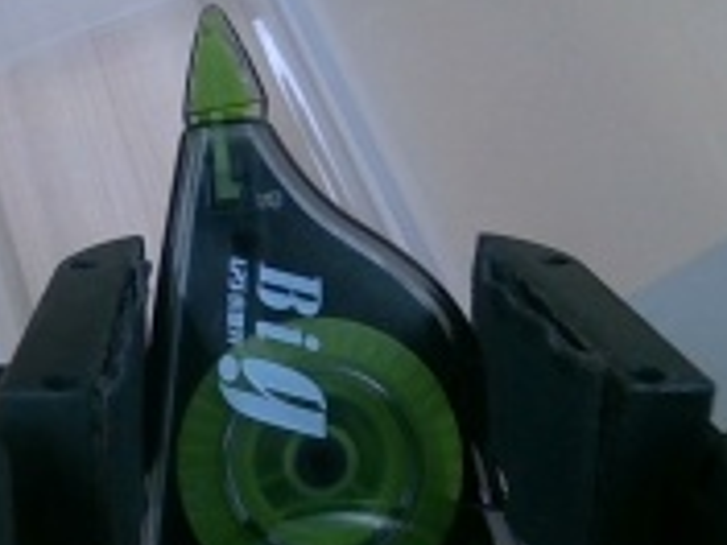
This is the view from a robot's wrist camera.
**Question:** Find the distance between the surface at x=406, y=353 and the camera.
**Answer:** 90 mm

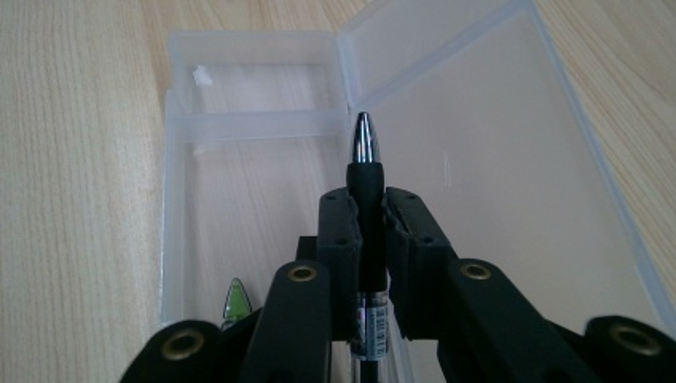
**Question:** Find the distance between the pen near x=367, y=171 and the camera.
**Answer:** 93 mm

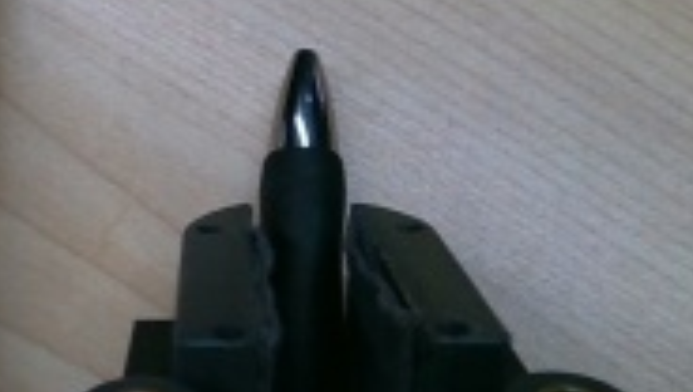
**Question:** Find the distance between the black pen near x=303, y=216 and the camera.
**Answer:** 90 mm

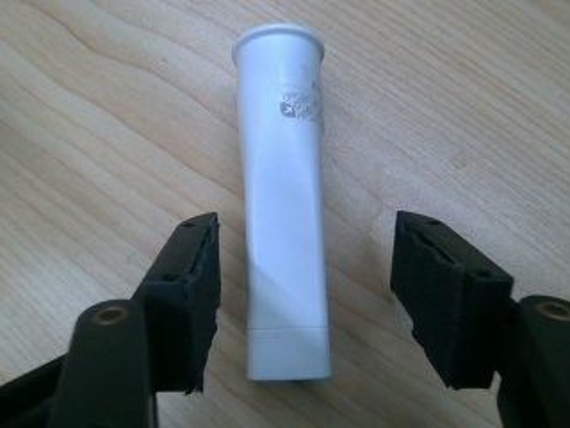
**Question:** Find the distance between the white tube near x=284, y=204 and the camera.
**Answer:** 96 mm

